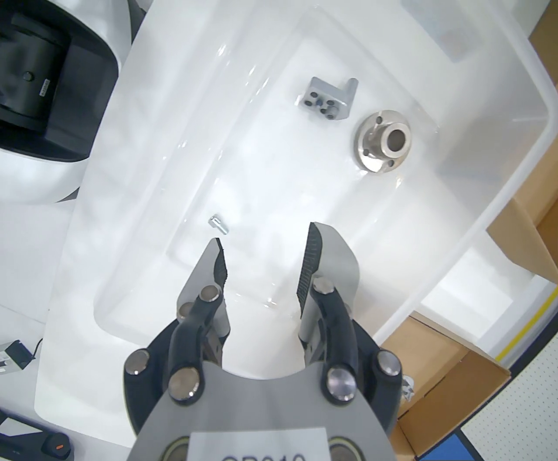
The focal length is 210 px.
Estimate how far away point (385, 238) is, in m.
0.234
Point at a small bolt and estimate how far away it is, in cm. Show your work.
Pixel: (218, 224)
Endpoints: (211, 216), (227, 233)
Apparent size = sqrt((227 - 211)^2 + (233 - 216)^2) = 23 px
Physical size: about 2.4 cm
Distance = focal length * physical size / apparent size = 210 * 2.4 / 23 = 21.9 cm
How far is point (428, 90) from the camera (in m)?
0.190
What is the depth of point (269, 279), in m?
0.246
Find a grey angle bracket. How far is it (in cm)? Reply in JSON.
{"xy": [329, 101], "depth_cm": 17.4}
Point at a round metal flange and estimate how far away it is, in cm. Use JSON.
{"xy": [385, 142], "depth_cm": 18.7}
